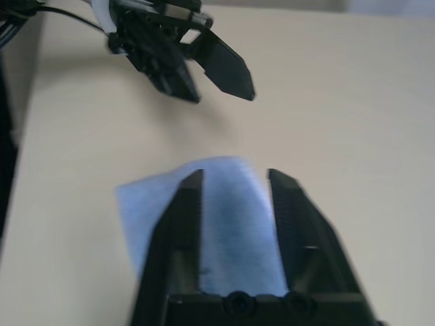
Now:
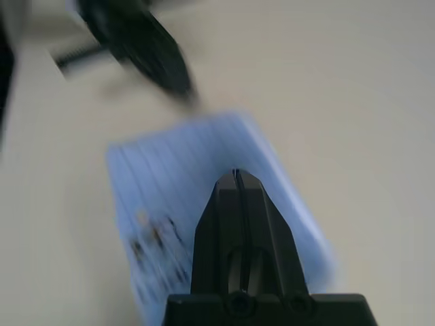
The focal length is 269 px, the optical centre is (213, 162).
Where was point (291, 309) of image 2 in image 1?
on the gripper
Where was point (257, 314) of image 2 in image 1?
on the gripper
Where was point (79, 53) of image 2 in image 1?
moved
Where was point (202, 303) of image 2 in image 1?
on the gripper
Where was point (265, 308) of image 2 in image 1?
on the gripper
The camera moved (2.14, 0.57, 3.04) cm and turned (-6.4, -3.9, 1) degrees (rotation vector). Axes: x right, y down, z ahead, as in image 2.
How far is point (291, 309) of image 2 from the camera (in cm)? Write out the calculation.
In image 1: it moves with the camera, so can't triangulate
Estimated depth ≈ 6.0 cm
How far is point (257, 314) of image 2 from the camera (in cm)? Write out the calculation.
In image 1: it moves with the camera, so can't triangulate
Estimated depth ≈ 6.0 cm
